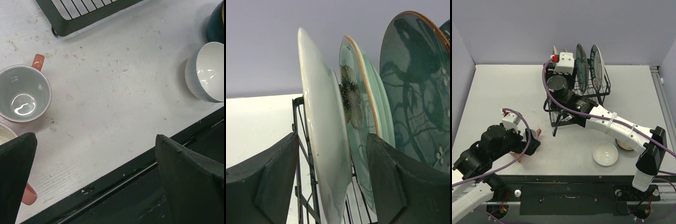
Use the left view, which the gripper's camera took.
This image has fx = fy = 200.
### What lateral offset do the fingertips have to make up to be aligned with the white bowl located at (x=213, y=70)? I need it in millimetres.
239 millimetres right, more or less.

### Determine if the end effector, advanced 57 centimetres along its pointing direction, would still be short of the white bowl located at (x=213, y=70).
No.

